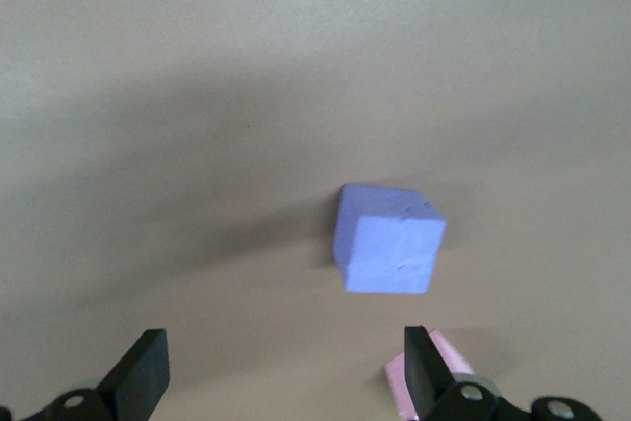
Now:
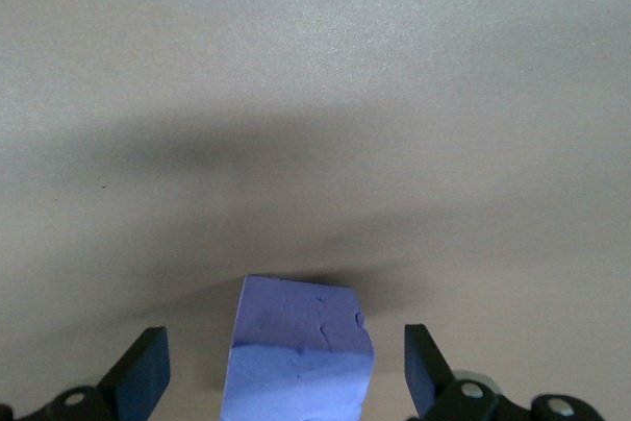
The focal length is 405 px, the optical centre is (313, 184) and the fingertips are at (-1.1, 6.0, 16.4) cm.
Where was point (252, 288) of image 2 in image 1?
[352, 190]
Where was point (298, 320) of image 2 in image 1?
[390, 207]
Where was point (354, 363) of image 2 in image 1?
[432, 227]
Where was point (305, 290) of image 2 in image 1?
[389, 191]
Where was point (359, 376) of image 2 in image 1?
[435, 236]
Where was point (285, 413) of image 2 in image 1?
[388, 261]
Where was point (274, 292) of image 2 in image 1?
[367, 193]
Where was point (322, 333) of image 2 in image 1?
[408, 212]
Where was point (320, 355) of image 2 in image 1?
[411, 223]
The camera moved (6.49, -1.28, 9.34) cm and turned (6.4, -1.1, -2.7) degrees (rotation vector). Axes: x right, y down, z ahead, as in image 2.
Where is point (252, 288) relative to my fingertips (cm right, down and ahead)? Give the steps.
Same point in image 1: (352, 190)
Lens distortion: small
Without the rotation = (352, 190) rotated by (-6.4, 1.1, 2.7) degrees = (359, 238)
Parallax in x = 359 − 252 = 107 px
Pixels from centre = 359 − 313 = 46 px
Depth = (focal length × move right − pixels from centre × move ahead) ÷ parallax = (405 × 6.49 − 46 × 9.34) ÷ 107 = (2628.45 − 429.64) ÷ 107 = 2198.81 ÷ 107 = 20.5 cm
Right of the camera = (x − centre x) × depth ÷ focal length = (252 − 313) × 20.5 ÷ 405 = -3.1 cm
Down from the camera = (y − centre y) × depth ÷ focal length = (288 − 184) × 20.5 ÷ 405 = 5.3 cm
From the fingertips = (right, down, depth) − fingertips = (-3.1, 5.3, 20.5) − (-1.1, 6.0, 16.4) = (-2.0, -0.7, 4.1) cm
Is that point where the fingertips would close? no
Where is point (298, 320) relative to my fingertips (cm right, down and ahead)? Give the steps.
Same point in image 1: (390, 207)
Lens distortion: small
Without the rotation = (390, 207) rotated by (-6.4, 1.1, 2.7) degrees = (397, 257)
Parallax in x = 397 − 298 = 99 px
Pixels from centre = 397 − 313 = 84 px
Depth = (focal length × move right − pixels from centre × move ahead) ÷ parallax = (405 × 6.49 − 84 × 9.34) ÷ 99 = (2628.45 − 784.56) ÷ 99 = 1843.89 ÷ 99 = 18.6 cm
Right of the camera = (x − centre x) × depth ÷ focal length = (298 − 313) × 18.6 ÷ 405 = -0.7 cm
Down from the camera = (y − centre y) × depth ÷ focal length = (320 − 184) × 18.6 ÷ 405 = 6.2 cm
From the fingertips = (right, down, depth) − fingertips = (-0.7, 6.2, 18.6) − (-1.1, 6.0, 16.4) = (0.4, 0.2, 2.2) cm
Is that point where the fingertips would close? no
